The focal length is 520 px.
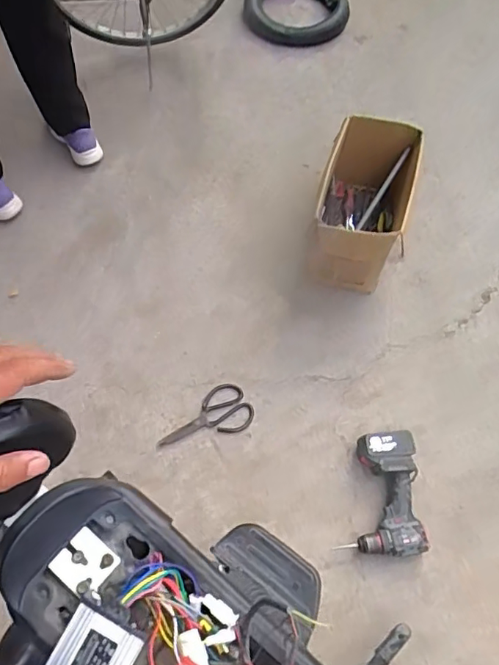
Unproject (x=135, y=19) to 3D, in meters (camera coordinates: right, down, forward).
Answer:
(-0.374, -1.025, 1.701)

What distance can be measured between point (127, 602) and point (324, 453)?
724 mm

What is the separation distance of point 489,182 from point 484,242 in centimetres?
20.2

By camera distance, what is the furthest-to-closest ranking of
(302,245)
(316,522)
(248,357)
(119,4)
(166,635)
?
(119,4)
(302,245)
(248,357)
(316,522)
(166,635)

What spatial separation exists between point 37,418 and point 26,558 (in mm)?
202

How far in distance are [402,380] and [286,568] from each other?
57.6 centimetres

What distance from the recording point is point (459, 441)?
1.181 m

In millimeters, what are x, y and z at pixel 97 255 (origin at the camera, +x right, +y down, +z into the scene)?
(-393, -198, 1341)

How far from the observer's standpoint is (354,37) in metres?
1.771

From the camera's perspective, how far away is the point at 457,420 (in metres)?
1.203

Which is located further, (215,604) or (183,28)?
(183,28)

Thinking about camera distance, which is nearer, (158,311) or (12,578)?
(12,578)

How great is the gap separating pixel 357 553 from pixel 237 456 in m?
0.313

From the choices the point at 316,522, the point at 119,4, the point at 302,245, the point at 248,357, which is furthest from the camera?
the point at 119,4

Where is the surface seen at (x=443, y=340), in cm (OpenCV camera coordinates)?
(48.7, 1.9, 130.3)

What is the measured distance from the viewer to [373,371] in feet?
4.052

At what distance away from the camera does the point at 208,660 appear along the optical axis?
48.9 centimetres

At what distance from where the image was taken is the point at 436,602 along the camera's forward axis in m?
1.021

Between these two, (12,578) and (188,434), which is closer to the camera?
(12,578)

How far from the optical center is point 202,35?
1704 millimetres

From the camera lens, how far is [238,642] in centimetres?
51.3

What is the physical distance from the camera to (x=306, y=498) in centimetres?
111.7

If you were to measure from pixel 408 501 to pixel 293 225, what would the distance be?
2.541 feet
